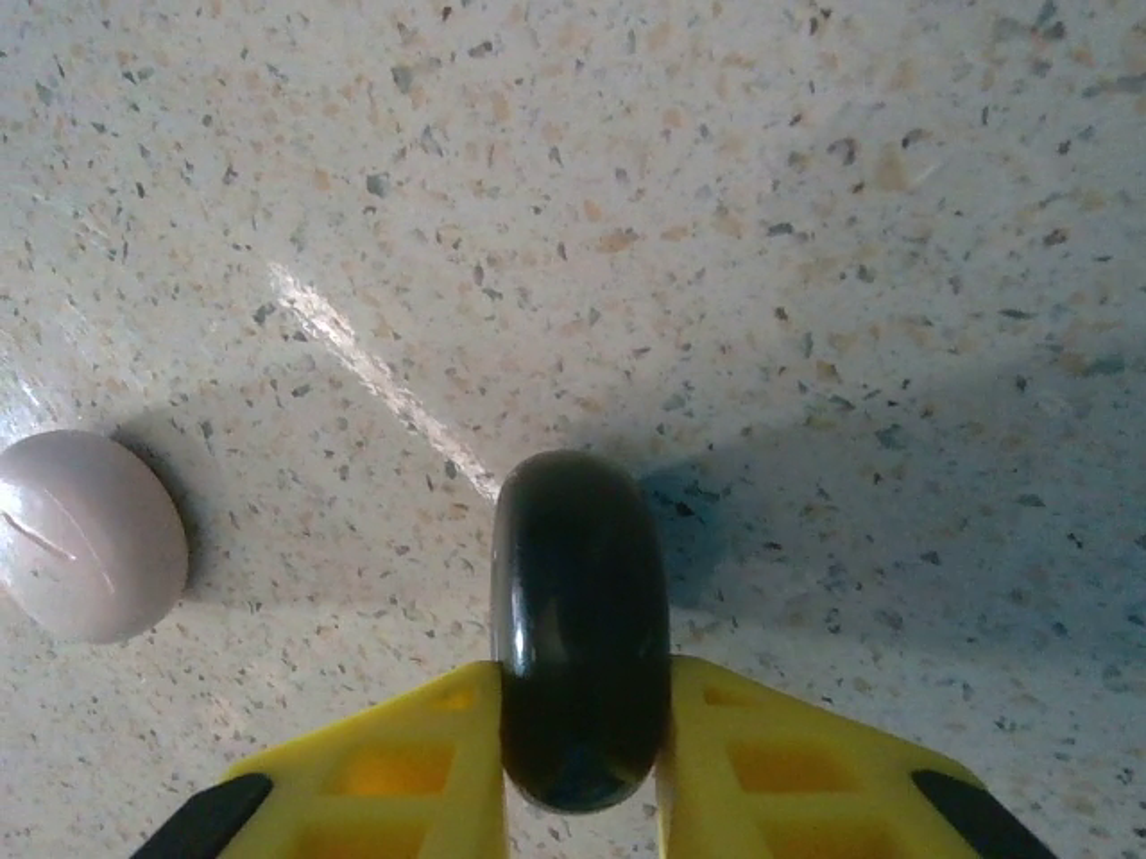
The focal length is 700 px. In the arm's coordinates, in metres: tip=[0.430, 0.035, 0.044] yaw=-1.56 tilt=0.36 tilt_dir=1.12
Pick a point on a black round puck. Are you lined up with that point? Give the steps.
Black round puck: at (577, 627)
Spot straight below the gripper: (586, 696)
Gap right in the image ≈ 0.002 m
Gap up in the image ≈ 0.016 m
Image right, in the arm's axes = (cos(yaw), sin(yaw)) = (cos(-1.56), sin(-1.56)) = (0.011, -1.000)
Image up, in the arm's axes = (-sin(yaw), cos(yaw)) = (1.000, 0.011)
Move = gap right × image right + gap up × image up = 0.002 × (0.011, -1.000) + 0.016 × (1.000, 0.011) = (0.016, -0.002) m
New position = tip + move = (0.430, 0.035) + (0.016, -0.002) = (0.446, 0.033) m
Length of the move = √(0.016² + (-0.002)²) = 0.016 m
Lined up (within 0.02 m)? 0.016 < 0.02, so yes
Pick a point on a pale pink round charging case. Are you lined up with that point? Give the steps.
Pale pink round charging case: at (88, 534)
Spot straight below the gripper: (586, 696)
Gap right in the image ≈ -0.112 m
Gap up in the image ≈ 0.002 m
Image right, in the arm's axes = (cos(yaw), sin(yaw)) = (cos(-1.56), sin(-1.56)) = (0.011, -1.000)
Image up, in the arm's axes = (-sin(yaw), cos(yaw)) = (1.000, 0.011)
Move = gap right × image right + gap up × image up = -0.112 × (0.011, -1.000) + 0.002 × (1.000, 0.011) = (0.001, 0.112) m
New position = tip + move = (0.430, 0.035) + (0.001, 0.112) = (0.431, 0.147) m
Length of the move = √(0.001² + 0.112²) = 0.112 m
Lined up (within 0.02 m)? 0.112 ≥ 0.02, so no
